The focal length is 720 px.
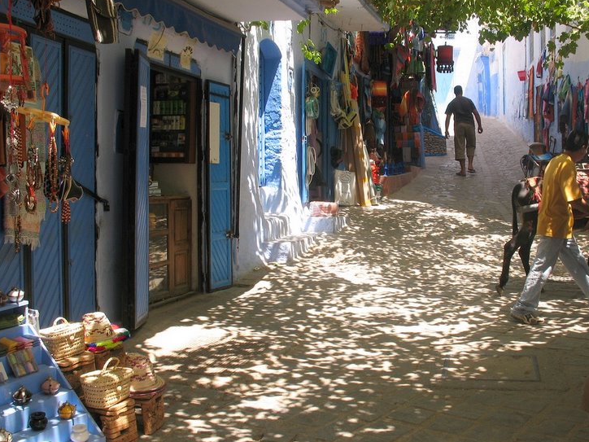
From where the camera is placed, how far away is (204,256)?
8150 millimetres

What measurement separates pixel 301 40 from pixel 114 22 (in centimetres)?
667

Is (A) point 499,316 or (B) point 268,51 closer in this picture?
(A) point 499,316

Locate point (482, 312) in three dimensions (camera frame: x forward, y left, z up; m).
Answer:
(7.10, -1.87, -0.92)

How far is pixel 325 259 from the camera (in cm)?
993

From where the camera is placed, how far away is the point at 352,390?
4992 mm

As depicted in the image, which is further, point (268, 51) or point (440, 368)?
point (268, 51)

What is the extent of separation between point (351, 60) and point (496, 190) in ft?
13.8

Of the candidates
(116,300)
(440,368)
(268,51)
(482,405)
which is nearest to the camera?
(482,405)

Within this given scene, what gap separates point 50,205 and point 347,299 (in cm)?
377

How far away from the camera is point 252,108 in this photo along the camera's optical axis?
30.9 feet

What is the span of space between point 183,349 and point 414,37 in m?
12.5

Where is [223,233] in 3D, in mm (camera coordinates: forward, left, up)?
(8436, 833, -142)

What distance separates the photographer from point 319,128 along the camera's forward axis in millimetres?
12974

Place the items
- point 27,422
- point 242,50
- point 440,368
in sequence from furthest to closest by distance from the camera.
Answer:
point 242,50
point 440,368
point 27,422

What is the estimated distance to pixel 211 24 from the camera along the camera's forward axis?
7.72 metres

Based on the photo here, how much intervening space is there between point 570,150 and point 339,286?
10.8ft

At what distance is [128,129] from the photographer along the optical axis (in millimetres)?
6317

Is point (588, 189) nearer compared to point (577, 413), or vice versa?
point (577, 413)

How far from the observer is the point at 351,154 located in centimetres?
1397

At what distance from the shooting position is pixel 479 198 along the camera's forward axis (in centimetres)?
1442

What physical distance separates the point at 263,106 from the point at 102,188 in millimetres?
4720

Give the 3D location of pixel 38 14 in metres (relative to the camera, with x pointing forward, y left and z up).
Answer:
(4.49, 1.59, 1.29)
